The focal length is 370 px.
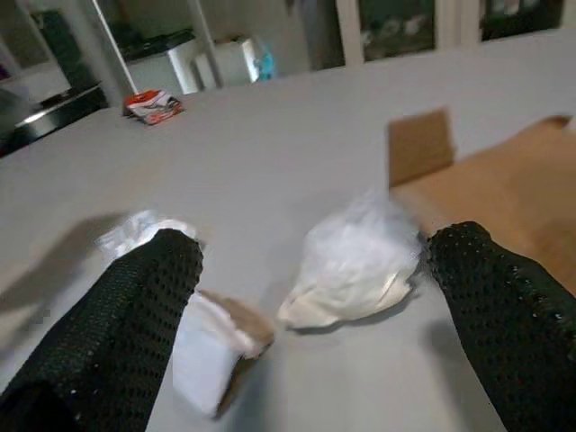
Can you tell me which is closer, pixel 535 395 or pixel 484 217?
pixel 535 395

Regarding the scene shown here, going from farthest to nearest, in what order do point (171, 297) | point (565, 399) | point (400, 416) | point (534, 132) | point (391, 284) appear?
point (534, 132) → point (391, 284) → point (400, 416) → point (171, 297) → point (565, 399)

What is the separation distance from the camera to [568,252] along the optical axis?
0.15 meters

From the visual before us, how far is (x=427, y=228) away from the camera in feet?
0.49

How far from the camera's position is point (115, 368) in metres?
0.06

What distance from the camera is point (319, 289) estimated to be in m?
0.15

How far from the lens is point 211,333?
15.1 cm

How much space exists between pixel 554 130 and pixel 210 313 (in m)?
0.22

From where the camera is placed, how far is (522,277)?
69 mm

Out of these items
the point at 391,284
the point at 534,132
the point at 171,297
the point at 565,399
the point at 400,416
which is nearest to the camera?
the point at 565,399

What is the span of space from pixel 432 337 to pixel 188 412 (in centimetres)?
9.9

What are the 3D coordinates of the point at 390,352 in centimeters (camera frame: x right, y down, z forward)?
(4.0, 5.4, 14.0)

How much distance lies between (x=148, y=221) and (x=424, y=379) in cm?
17.1

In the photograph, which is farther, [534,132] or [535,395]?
[534,132]

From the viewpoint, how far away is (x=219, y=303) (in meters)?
0.17

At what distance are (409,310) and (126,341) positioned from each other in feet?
0.40

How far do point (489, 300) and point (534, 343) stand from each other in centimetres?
1.4

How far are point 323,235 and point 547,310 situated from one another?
0.10 metres

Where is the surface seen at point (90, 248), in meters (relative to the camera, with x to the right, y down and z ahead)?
(-0.146, 0.027, 0.271)

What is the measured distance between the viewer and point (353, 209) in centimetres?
16.8

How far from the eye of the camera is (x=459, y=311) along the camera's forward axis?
8.8 centimetres

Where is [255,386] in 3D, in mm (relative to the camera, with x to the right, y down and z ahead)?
(-12, 69, 143)

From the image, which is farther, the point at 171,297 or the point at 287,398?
the point at 287,398
